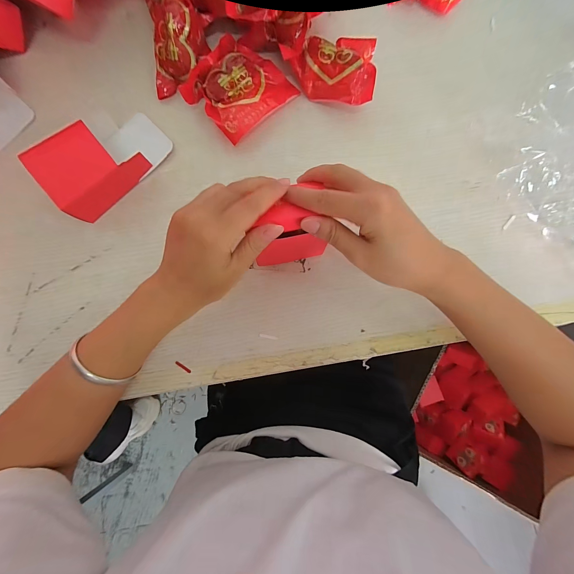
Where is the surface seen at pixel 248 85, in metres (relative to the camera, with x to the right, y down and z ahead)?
(-0.045, -0.233, 0.306)

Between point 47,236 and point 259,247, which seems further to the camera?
point 47,236

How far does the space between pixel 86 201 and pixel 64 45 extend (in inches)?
9.67

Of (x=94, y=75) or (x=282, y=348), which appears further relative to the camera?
(x=94, y=75)

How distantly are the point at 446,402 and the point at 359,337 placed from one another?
74.5 centimetres

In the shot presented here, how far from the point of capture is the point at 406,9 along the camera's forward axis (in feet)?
1.10

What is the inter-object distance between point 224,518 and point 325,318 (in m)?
0.18

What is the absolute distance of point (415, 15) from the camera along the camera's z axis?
0.33 meters

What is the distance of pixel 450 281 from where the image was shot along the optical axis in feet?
0.61

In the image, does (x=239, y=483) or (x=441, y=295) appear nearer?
(x=441, y=295)

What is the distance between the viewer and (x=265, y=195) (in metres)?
0.19

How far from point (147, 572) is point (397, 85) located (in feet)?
1.62

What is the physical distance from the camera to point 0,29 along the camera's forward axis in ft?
1.02

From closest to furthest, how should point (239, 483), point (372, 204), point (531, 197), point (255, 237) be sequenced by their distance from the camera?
point (372, 204), point (255, 237), point (239, 483), point (531, 197)

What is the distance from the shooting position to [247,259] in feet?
0.68

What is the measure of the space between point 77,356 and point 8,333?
15.5 cm

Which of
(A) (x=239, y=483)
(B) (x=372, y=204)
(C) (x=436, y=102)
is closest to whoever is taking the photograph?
(B) (x=372, y=204)

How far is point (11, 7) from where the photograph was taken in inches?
12.39

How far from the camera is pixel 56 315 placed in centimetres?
28.7

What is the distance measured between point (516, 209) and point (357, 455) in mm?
329

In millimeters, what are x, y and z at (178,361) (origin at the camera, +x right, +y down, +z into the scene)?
(-114, 78, 276)

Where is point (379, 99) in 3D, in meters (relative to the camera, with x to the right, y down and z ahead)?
(0.111, -0.224, 0.317)

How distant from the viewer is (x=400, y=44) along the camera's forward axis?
32.7cm
